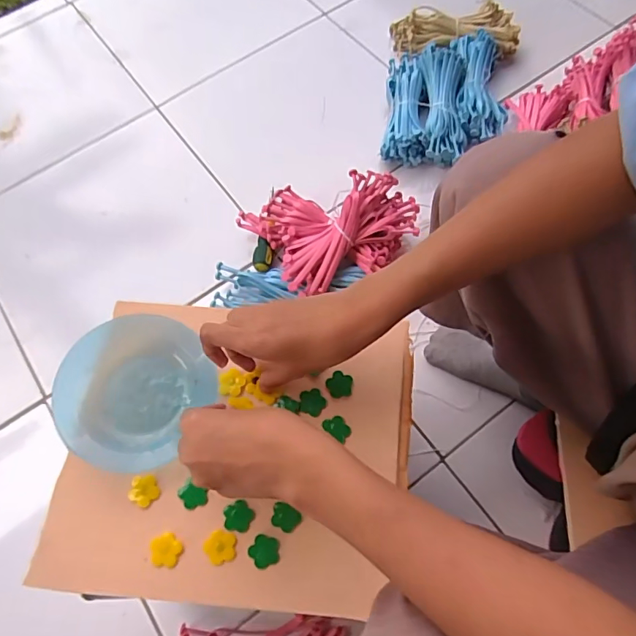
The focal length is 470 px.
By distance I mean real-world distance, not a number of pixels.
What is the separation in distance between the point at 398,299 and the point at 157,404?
22.7 centimetres

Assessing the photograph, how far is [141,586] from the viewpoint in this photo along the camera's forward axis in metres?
0.358

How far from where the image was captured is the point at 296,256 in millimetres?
673

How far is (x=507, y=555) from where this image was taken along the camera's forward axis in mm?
240

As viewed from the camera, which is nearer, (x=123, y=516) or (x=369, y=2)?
(x=123, y=516)

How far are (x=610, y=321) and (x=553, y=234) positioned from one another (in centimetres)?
12.5

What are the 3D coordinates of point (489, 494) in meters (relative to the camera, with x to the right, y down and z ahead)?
(0.214, 0.221, 0.590)

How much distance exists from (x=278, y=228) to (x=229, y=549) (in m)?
0.456

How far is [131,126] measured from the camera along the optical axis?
84.9 centimetres

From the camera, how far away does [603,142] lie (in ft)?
0.899

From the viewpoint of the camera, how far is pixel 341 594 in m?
0.353

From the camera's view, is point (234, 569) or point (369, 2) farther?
point (369, 2)

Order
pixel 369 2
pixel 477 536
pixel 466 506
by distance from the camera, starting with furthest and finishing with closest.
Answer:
pixel 369 2, pixel 466 506, pixel 477 536

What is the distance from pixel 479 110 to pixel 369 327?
0.577m

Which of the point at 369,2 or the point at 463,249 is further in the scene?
the point at 369,2

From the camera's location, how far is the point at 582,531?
46.5 centimetres

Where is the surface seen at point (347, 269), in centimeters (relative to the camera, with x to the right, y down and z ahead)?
(4.4, -7.3, 70.5)

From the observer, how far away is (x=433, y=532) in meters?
0.249

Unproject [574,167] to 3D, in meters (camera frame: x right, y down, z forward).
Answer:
(0.151, -0.088, 0.278)

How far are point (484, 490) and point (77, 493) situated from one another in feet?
1.514

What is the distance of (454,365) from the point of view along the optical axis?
637mm

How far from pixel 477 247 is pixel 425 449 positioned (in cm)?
38.2

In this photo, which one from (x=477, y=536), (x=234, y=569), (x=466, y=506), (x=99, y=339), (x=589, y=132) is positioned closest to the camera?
(x=477, y=536)
